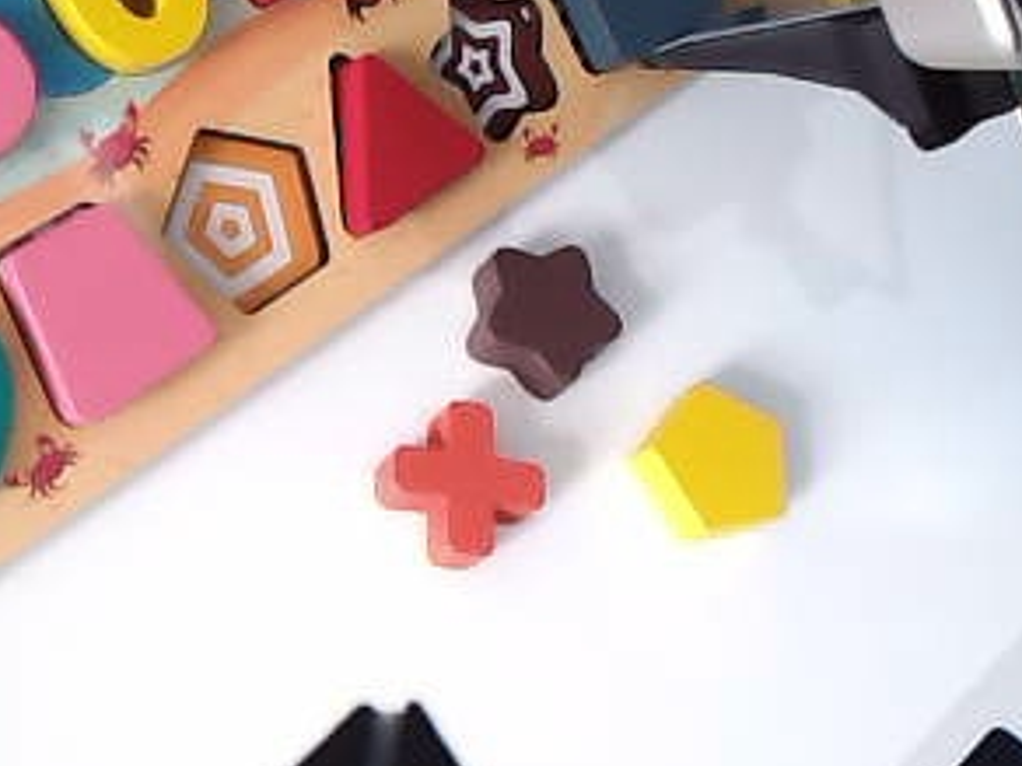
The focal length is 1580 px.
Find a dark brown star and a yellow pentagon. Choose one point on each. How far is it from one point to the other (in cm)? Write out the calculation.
Dark brown star: pixel (547, 320), depth: about 30.9 cm
Yellow pentagon: pixel (715, 473), depth: about 31.9 cm
Gap in the image plane: about 4.5 cm
Depth gap = 31.9 - 30.9 = 1.0 cm
Distance = sqrt(gap in the image plane^2 + depth gap^2) = sqrt(4.5^2 + 1.0^2) = 4.6 cm
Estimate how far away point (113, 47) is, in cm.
25.8
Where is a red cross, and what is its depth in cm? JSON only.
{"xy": [453, 477], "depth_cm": 29.6}
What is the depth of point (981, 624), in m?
0.36
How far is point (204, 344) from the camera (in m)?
0.27
